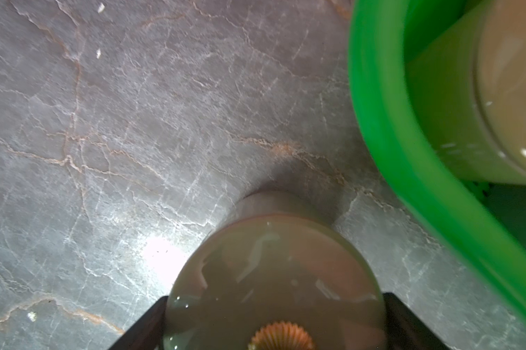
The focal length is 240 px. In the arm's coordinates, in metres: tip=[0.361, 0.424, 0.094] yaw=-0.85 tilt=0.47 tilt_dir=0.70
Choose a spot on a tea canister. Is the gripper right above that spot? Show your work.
Tea canister: pixel (274, 289)
Going straight down, the gripper lands at: (274, 309)
Gap right in the image: about 0.000 m
Gap up in the image: about 0.016 m
Image right, in the arm's axes = (cos(yaw), sin(yaw)) = (cos(-0.85), sin(-0.85)) = (0.660, -0.751)
Image up, in the arm's axes = (-sin(yaw), cos(yaw)) = (0.751, 0.660)
Move = gap right * image right + gap up * image up = 0.000 * (0.660, -0.751) + 0.016 * (0.751, 0.660) = (0.012, 0.011) m
Target = tip + move = (0.361, 0.424) + (0.012, 0.011) = (0.373, 0.435) m
Distance to move = sqrt(0.012^2 + 0.011^2) = 0.016 m
Lined up (within 0.02 m)? 0.016 < 0.02, so yes
